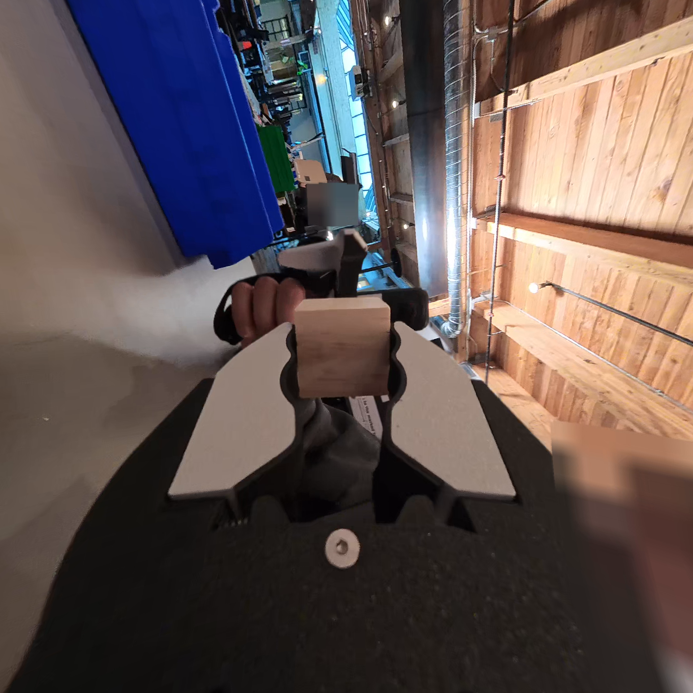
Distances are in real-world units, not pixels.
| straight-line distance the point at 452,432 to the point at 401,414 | 1.3 centimetres. |
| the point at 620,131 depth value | 232.9 centimetres. |
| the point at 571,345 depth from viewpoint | 332.9 centimetres. |
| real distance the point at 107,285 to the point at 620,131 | 360.0 centimetres. |
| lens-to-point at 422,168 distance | 390.8 centimetres. |
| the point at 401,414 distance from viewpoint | 7.9 centimetres. |
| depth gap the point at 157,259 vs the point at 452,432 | 19.3 centimetres. |
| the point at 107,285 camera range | 19.7 centimetres. |
